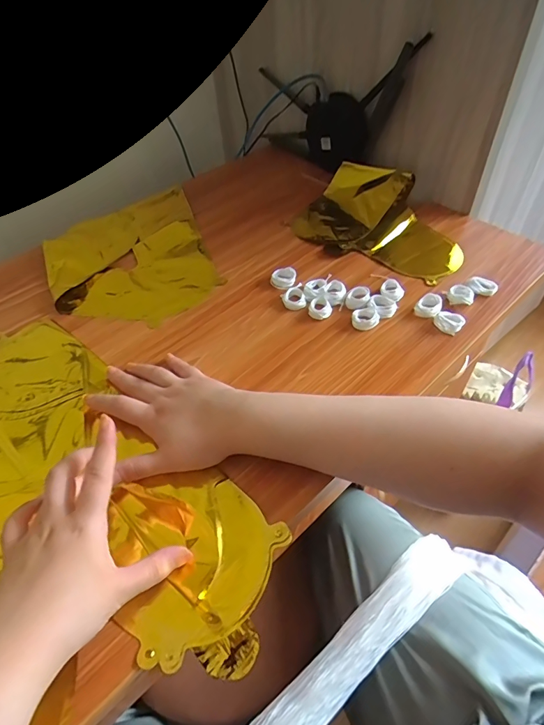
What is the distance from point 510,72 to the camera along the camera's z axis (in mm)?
491

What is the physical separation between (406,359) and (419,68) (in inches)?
16.22

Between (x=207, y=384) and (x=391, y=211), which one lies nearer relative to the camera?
(x=207, y=384)

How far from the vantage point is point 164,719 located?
51.2 cm

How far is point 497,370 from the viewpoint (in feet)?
3.477

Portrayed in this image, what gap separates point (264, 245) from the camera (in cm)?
59.9

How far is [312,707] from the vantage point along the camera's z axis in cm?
41.7

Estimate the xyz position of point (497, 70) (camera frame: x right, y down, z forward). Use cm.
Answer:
(26.6, -34.5, 49.5)

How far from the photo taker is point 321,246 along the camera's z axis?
0.583 metres

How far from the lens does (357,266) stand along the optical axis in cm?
56.2

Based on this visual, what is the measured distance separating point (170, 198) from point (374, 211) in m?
0.336

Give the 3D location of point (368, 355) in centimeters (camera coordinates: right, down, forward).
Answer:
(10.3, -0.8, 44.5)

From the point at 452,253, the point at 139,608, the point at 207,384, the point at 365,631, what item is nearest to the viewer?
the point at 139,608

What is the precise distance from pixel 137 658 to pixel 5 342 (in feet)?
1.205

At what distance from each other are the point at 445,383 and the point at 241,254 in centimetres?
33.3

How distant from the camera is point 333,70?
0.649 meters

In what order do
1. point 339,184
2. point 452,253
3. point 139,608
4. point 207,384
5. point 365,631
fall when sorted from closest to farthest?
point 139,608, point 207,384, point 365,631, point 452,253, point 339,184

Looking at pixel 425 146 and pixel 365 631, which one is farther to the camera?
pixel 425 146

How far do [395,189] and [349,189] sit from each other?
0.241ft

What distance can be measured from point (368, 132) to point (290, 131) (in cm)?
19.3

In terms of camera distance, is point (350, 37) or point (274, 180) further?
point (274, 180)

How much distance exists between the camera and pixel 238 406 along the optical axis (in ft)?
1.184

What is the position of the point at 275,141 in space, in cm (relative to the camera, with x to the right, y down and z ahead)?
(0.6, -42.0, 79.9)
